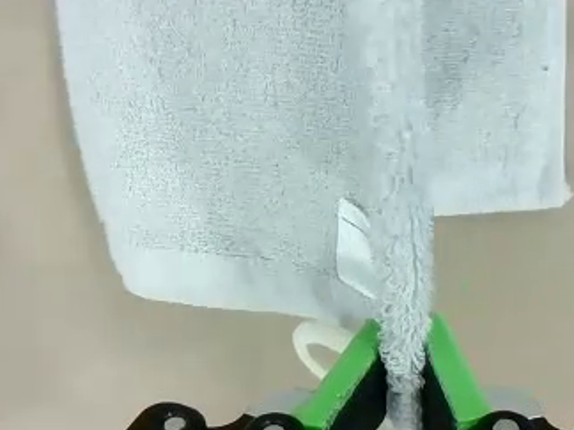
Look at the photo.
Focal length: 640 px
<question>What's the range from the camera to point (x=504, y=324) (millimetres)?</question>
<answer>about 260 millimetres</answer>
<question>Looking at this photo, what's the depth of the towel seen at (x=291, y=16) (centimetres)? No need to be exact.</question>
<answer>about 19 centimetres</answer>
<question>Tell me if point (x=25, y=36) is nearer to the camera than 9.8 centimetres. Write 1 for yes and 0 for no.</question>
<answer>0</answer>
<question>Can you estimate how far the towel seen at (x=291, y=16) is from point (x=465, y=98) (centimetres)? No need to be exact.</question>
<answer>about 7 centimetres</answer>
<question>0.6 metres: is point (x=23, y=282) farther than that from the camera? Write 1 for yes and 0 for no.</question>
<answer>0</answer>
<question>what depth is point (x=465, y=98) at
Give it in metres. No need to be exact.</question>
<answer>about 0.22 metres</answer>
